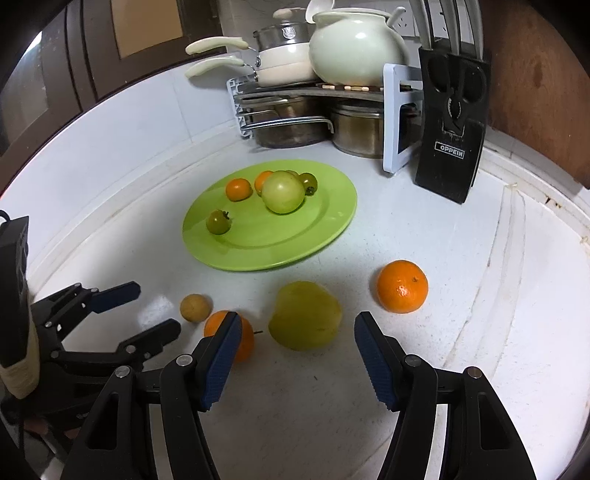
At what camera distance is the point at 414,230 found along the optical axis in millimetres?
229

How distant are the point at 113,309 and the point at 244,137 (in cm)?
49.3

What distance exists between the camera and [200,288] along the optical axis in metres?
0.215

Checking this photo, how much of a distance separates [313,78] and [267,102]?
0.319ft

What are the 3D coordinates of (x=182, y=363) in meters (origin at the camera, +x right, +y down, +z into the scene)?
(-0.043, 0.041, 0.070)

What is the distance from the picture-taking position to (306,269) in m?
0.213

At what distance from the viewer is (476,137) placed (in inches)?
7.22

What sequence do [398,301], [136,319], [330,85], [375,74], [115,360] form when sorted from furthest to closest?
1. [330,85]
2. [375,74]
3. [136,319]
4. [398,301]
5. [115,360]

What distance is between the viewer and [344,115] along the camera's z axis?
0.320 metres

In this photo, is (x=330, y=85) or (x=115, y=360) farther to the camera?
(x=330, y=85)

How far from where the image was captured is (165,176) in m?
0.434

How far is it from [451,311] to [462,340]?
0.029 meters

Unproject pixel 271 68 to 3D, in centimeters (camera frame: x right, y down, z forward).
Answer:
(-5.1, -34.9, 32.2)

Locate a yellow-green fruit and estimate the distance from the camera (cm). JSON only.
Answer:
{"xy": [304, 316], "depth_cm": 13.5}

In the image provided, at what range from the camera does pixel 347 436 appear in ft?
0.365

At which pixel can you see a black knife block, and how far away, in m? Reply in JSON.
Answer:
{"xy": [450, 122], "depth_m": 0.197}

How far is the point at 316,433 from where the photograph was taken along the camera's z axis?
11.6cm

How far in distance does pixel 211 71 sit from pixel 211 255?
46.5cm

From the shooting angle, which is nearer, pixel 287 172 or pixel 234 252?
pixel 234 252
